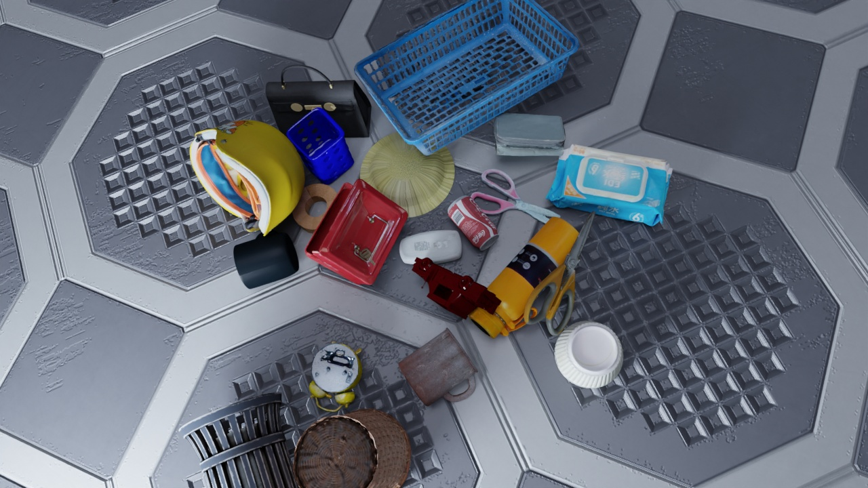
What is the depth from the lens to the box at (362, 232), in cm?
112.1
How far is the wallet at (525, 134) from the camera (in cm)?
116.5
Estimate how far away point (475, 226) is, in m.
1.11
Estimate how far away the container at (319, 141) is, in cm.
117.5
